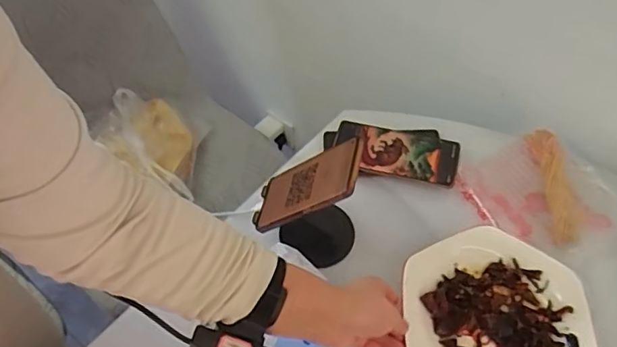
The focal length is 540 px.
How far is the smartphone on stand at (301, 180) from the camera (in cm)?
59.3
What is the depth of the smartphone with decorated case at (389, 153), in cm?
73.0
